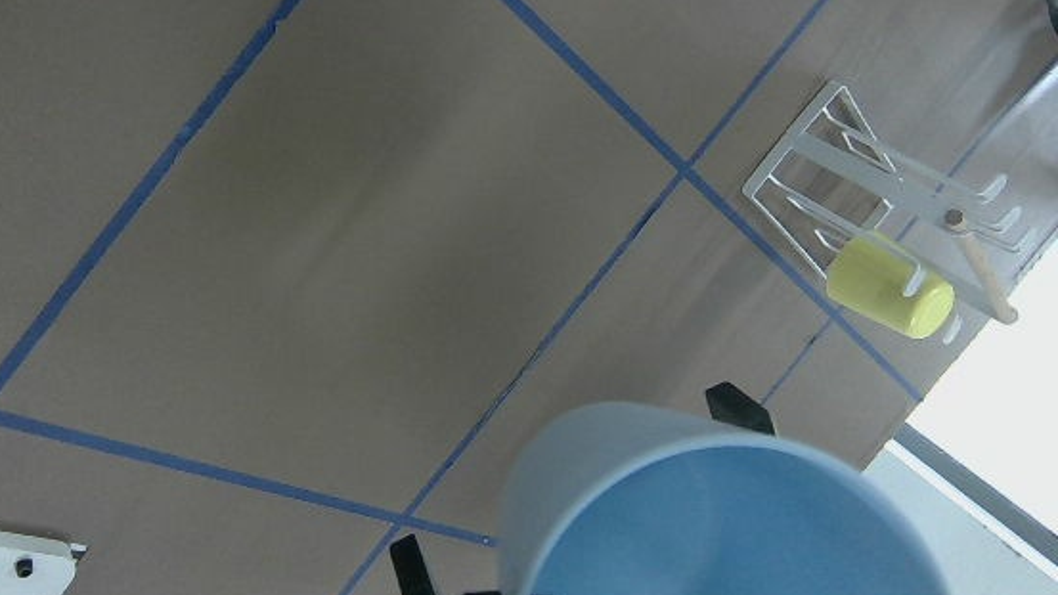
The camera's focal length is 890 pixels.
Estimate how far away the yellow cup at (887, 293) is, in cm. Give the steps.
Actual span ≈ 6.1 cm
Edges: (871, 318), (908, 262)
Span in pixels = √((908 - 871)² + (318 - 262)²) = 67 px
Depth = focal length × actual span / span in pixels = 890 × 6.1 / 67 = 81.0 cm
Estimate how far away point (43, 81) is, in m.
0.459
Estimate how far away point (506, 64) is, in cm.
61.1
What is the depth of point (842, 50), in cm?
80.2
